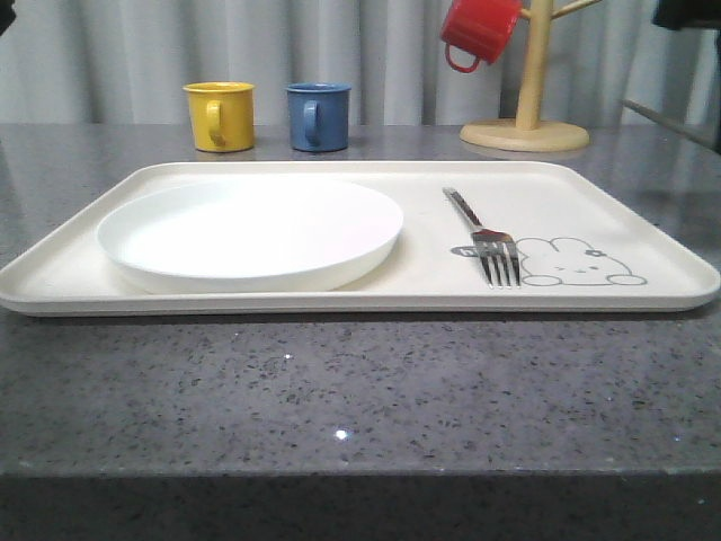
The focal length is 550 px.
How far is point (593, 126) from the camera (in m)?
0.833
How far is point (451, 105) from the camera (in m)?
0.776
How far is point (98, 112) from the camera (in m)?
0.835
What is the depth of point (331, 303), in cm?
26.7
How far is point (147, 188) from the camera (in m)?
0.476
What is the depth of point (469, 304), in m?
0.266
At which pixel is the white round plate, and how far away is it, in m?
(149, 238), 0.364 m
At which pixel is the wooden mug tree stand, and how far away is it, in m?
(526, 132), 0.665 m
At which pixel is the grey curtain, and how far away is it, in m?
(63, 62), 0.747 m
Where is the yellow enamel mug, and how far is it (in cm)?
(222, 111), 58.8 cm
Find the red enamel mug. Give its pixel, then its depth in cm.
(483, 28), 60.8 cm
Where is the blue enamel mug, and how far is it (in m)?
(319, 109), 0.592 m
